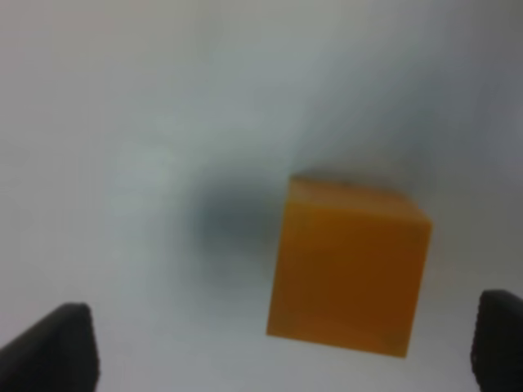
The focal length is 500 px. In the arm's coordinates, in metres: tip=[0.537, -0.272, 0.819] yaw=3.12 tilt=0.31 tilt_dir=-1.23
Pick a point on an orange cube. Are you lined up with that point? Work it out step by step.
Orange cube: at (355, 242)
Where the gripper would land: (276, 301)
Offset right in the image ≈ 0.021 m
Offset up in the image ≈ 0.017 m
Image right, in the arm's axes = (cos(yaw), sin(yaw)) = (cos(3.12), sin(3.12)) = (-1.000, 0.022)
Image up, in the arm's axes = (-sin(yaw), cos(yaw)) = (-0.022, -1.000)
Move = offset right × image right + offset up × image up = 0.021 × (-1.000, 0.022) + 0.017 × (-0.022, -1.000) = (-0.021, -0.017) m
New position = tip + move = (0.537, -0.272) + (-0.021, -0.017) = (0.516, -0.289) m
Length of the move = √((-0.021)² + (-0.017)²) = 0.027 m
Lined up (within 0.02 m)? 0.027 ≥ 0.02, so no
